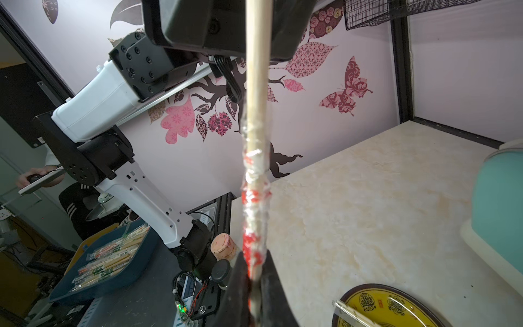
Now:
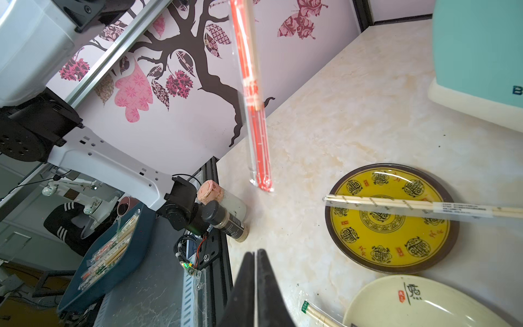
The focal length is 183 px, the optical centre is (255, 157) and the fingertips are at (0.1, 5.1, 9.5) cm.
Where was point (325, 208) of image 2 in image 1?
[334, 315]
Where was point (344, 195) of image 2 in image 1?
[355, 310]
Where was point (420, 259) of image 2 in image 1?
out of view
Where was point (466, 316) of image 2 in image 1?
out of view
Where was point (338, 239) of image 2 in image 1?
out of view
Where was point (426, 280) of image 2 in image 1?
out of view
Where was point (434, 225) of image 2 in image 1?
out of view
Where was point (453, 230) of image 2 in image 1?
out of view
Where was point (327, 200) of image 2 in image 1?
[337, 306]
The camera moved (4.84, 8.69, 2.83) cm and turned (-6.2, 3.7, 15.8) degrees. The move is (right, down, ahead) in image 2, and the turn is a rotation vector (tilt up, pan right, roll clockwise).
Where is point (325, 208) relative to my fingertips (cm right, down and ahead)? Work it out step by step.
In image 1: (334, 315)
Lens distortion: small, but non-square pixels can throw off triangulation
Estimated depth: about 30.5 cm
Right of the camera: about 11.8 cm
Down from the camera: about 7.9 cm
From the fingertips = (right, down, depth) - fingertips = (11.8, 7.9, 30.5) - (0.1, 5.1, 9.5) = (11.7, 2.8, 21.0) cm
Is that point where the fingertips would close? no
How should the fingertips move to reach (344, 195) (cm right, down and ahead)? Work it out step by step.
In image 1: (355, 310)
Lens distortion: small, but non-square pixels can throw off triangulation
Estimated depth: about 30.8 cm
Right of the camera: about 15.0 cm
Down from the camera: about 6.0 cm
From the fingertips = (right, down, depth) - fingertips = (15.0, 6.0, 30.8) - (0.1, 5.1, 9.5) = (14.9, 0.9, 21.3) cm
Is that point where the fingertips would close? no
